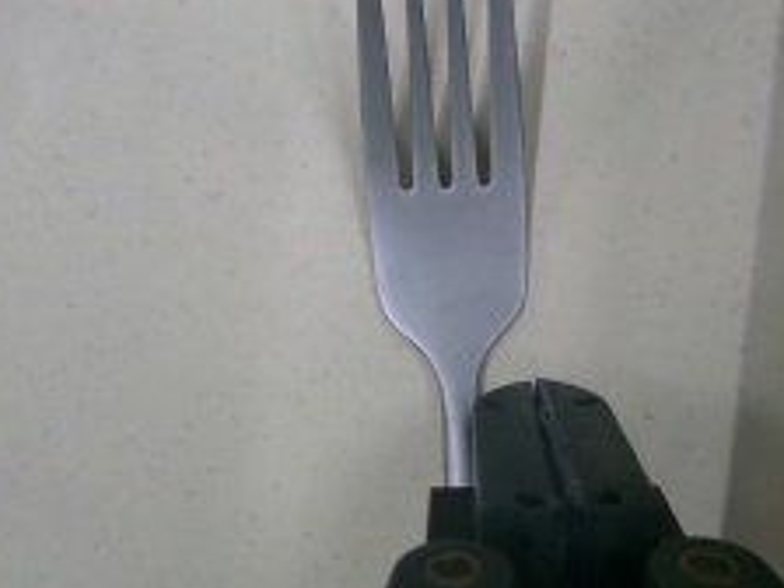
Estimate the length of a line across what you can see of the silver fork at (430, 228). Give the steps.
Actual size ≈ 2.4 cm
Opposite edges: (374, 231), (527, 224)
Size in pixels = sqrt((527 - 374)^2 + (231 - 224)^2) = 153 px
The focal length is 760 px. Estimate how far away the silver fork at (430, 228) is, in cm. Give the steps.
Depth = focal length * actual size / size in pixels = 760 * 2.4 / 153 = 11.9 cm
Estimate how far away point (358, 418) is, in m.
0.118
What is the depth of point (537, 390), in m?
0.115
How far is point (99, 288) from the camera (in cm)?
11.8
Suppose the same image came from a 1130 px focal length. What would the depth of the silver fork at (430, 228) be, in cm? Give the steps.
Depth = focal length * actual size / size in pixels = 1130 * 2.4 / 153 = 17.7 cm
